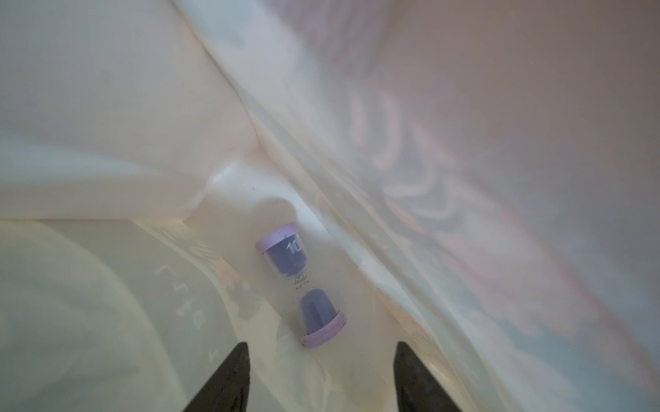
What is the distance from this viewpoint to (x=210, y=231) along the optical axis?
24.3 cm

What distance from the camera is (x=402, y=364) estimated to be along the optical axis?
0.082 m

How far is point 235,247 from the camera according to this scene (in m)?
0.243

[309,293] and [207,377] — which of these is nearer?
[207,377]

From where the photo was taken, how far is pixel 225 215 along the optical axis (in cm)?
24.9

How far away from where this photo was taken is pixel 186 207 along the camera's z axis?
0.766 feet

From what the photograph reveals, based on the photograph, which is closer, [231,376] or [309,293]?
[231,376]

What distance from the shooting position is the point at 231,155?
25.6 centimetres

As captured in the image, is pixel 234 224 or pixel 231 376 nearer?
pixel 231 376

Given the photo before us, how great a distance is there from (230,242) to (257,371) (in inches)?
4.34

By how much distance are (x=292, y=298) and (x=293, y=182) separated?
0.109 meters

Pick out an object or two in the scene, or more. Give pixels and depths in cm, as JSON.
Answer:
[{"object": "hourglass", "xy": [300, 284], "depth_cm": 24.6}]

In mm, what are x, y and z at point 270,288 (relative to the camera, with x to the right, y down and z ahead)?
(-58, 75, 240)

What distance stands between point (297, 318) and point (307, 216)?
0.094 m

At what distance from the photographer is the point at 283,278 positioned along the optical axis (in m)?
0.244

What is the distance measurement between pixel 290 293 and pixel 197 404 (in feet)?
0.595

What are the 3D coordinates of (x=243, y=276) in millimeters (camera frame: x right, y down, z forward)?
(-84, 64, 238)

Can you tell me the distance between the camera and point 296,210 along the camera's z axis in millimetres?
263
